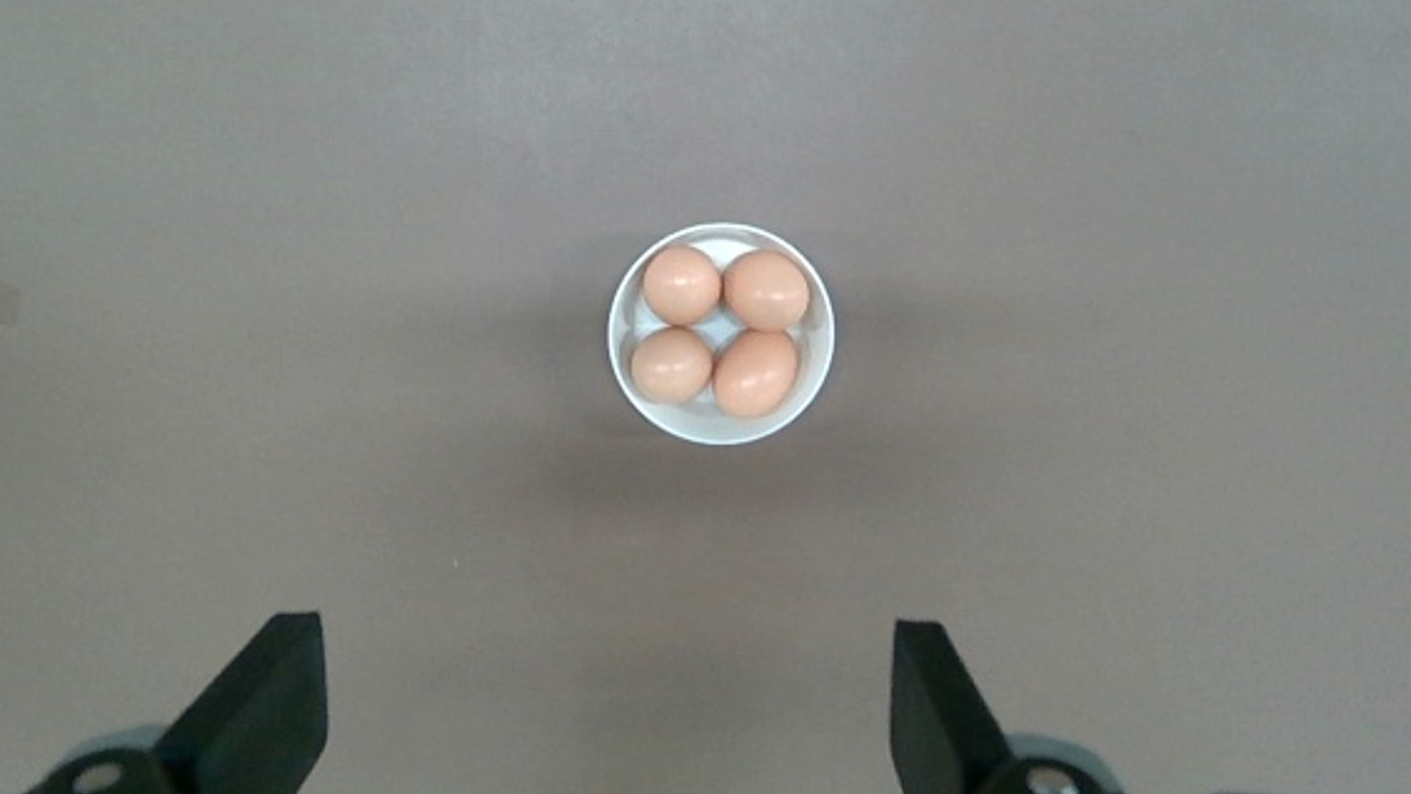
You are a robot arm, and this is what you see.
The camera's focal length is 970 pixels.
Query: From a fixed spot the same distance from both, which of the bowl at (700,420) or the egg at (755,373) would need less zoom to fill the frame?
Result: the bowl
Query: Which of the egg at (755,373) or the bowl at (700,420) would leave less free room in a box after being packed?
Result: the bowl
